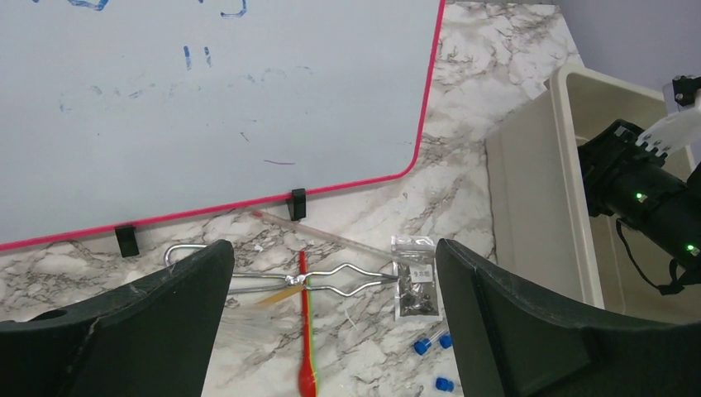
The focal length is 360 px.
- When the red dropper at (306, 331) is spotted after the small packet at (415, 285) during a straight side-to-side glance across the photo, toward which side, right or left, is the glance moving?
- Left
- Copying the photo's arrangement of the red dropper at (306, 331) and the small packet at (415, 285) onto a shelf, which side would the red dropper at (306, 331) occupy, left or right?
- Left
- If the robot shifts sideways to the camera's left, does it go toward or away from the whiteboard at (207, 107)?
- Toward
